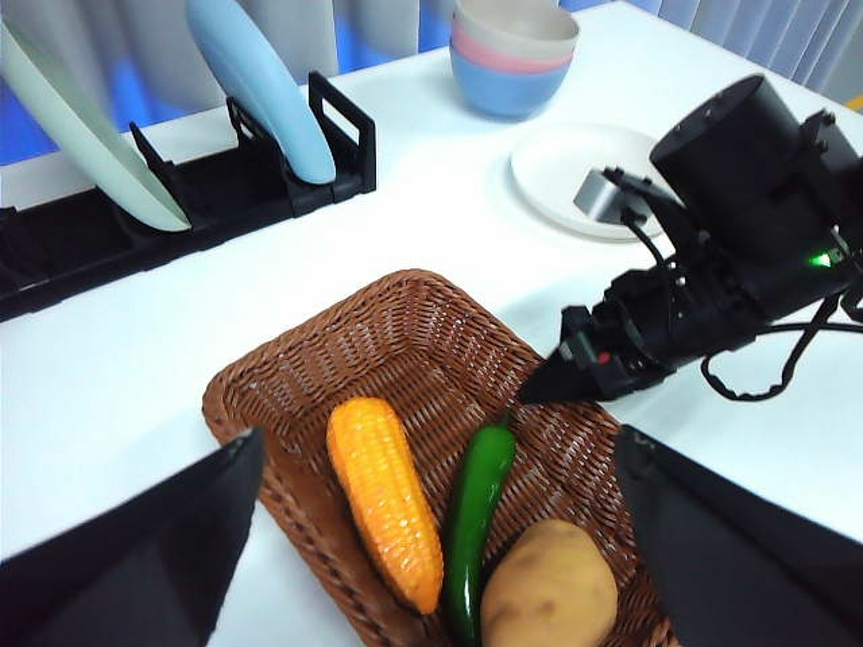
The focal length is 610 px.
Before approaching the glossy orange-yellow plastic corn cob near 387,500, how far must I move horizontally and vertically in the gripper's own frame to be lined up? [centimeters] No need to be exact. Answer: The sideways and vertical offset from the gripper's axis to the glossy orange-yellow plastic corn cob near 387,500 is 3cm to the left and 14cm down.
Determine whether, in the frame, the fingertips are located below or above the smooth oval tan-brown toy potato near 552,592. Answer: In the frame, the fingertips are above the smooth oval tan-brown toy potato near 552,592.
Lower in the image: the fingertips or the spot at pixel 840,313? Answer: The fingertips are lower in the image.
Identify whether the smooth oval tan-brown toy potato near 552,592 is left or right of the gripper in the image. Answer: That's right.
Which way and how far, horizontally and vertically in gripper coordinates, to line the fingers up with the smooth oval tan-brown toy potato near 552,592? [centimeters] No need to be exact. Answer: To center the smooth oval tan-brown toy potato near 552,592 on the tool axis, the gripper moves 5cm to the right and 16cm down.
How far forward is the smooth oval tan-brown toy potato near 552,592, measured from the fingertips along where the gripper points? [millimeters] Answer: Around 123mm to go.
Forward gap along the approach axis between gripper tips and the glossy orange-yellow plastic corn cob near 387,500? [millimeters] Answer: The glossy orange-yellow plastic corn cob near 387,500 is 176mm ahead.
